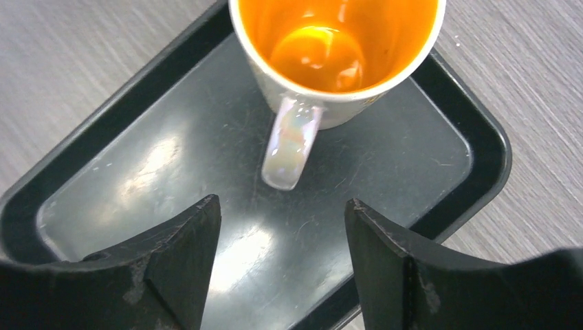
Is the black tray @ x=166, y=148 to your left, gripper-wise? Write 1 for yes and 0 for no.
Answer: 1
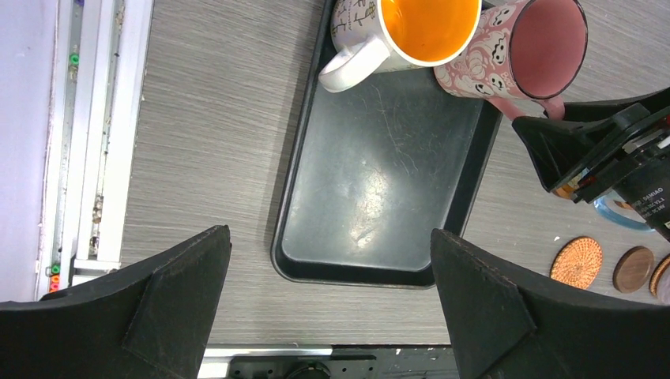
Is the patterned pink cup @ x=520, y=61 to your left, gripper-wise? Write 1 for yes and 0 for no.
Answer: 0
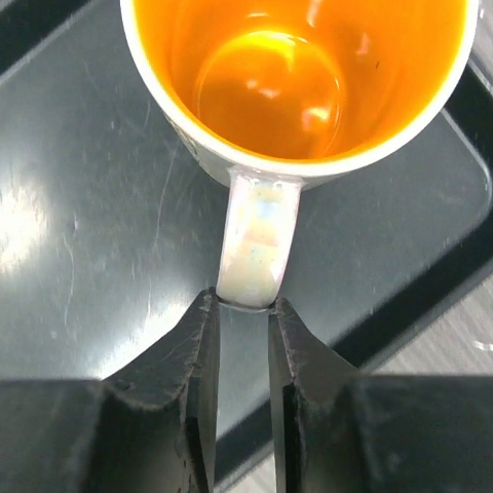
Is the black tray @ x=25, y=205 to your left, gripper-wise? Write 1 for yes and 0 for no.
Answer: 1
